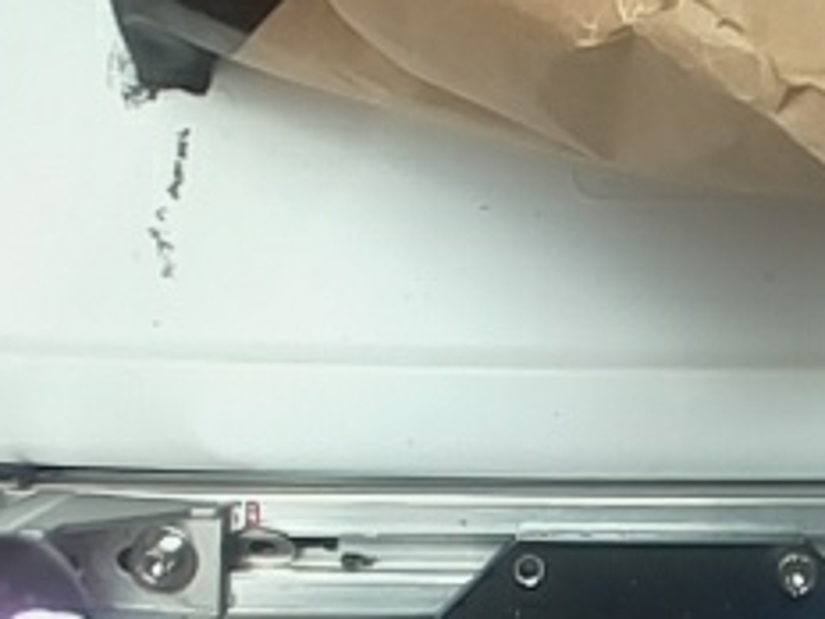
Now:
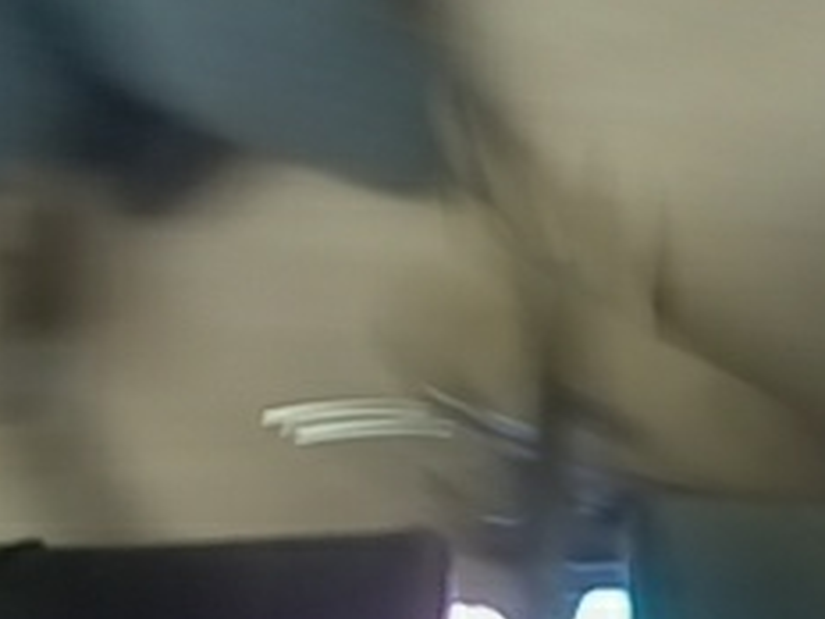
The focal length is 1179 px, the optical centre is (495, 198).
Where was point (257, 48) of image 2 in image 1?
out of view
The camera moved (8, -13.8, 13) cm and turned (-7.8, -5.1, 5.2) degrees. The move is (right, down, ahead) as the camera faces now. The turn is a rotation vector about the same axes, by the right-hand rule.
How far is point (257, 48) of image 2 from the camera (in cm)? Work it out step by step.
In image 1: out of view, so can't triangulate
Depth ≈ 11.0 cm
